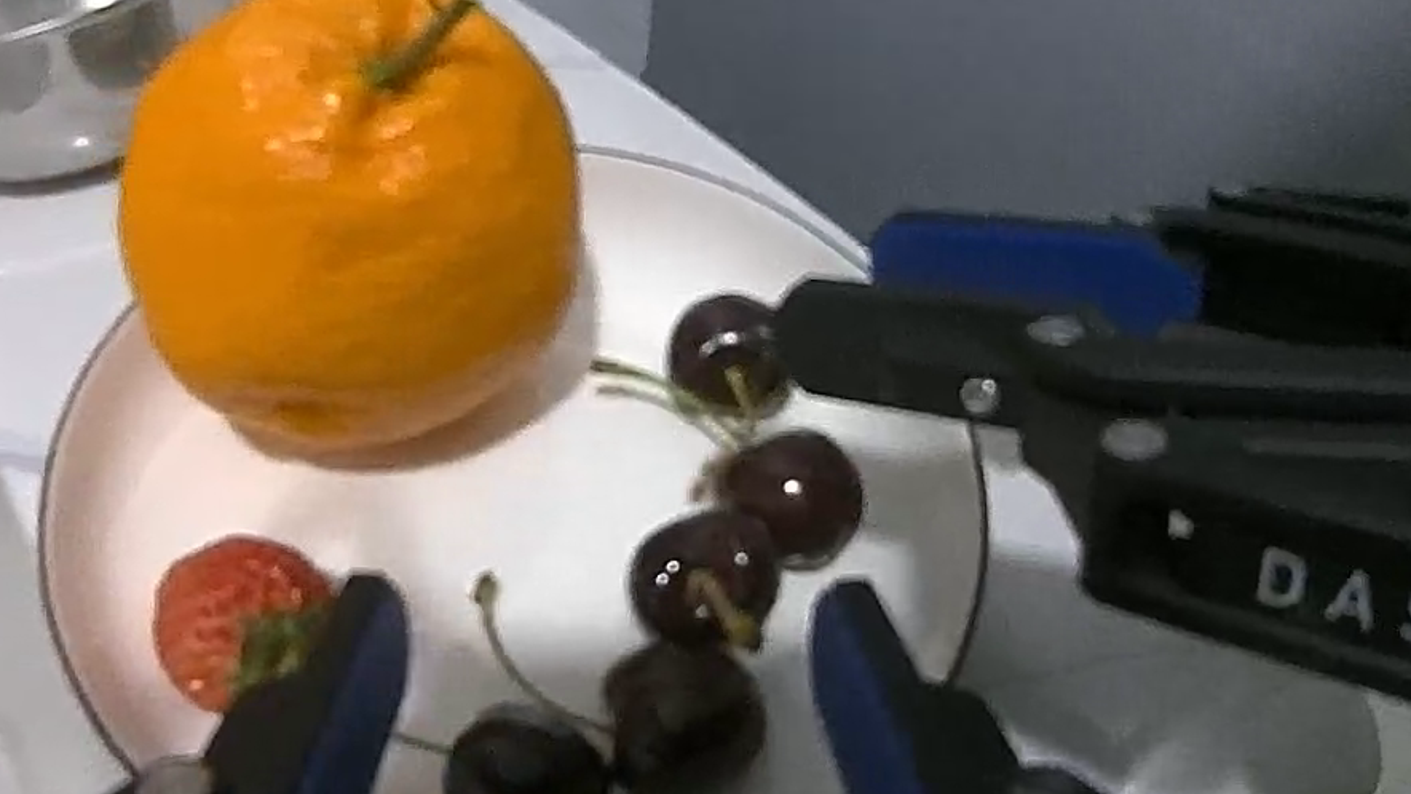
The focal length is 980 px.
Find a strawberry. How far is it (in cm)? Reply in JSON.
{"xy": [238, 612], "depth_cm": 14.8}
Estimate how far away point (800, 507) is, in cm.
18.0
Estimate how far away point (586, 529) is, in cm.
20.1
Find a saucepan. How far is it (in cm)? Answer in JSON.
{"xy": [16, 35], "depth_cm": 23.6}
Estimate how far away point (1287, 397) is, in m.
0.086
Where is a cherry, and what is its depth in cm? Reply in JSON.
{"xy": [707, 577], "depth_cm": 16.4}
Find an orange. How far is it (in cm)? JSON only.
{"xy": [353, 173], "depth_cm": 14.7}
